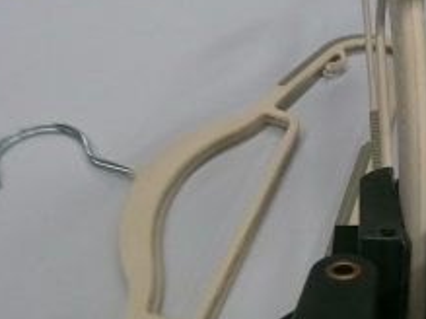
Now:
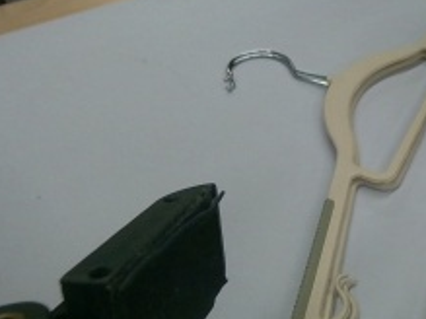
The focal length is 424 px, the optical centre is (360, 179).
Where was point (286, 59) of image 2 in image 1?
[78, 134]
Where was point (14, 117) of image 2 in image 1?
out of view
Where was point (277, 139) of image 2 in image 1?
[51, 270]
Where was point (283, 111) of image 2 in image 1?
[66, 223]
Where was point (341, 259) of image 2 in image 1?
out of view
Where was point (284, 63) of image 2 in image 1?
[75, 139]
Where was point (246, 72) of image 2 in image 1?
[17, 159]
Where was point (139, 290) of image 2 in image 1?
on the gripper
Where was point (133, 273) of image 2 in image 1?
on the gripper
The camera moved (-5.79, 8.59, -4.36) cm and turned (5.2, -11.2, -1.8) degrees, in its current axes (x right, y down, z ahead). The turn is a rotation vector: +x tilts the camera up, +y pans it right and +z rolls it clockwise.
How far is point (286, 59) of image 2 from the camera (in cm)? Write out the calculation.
In image 1: (78, 134)
Lens distortion: small
Without the rotation = (78, 134) rotated by (-5.2, 11.2, 1.8) degrees = (187, 169)
Disparity in y = 169 - 59 = 110 px
Pixels from centre = 169 - 179 = -10 px
Depth = (focal length × move down - pixels from centre × move ahead) / disparity = (424 × 8.59 - (-10) × (-4.36)) / 110 = (3642.16 - 43.6) / 110 = 3598.56 / 110 = 32.7 cm
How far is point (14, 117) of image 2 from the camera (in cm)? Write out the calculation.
In image 1: out of view, so can't triangulate
Depth ≈ 26.4 cm
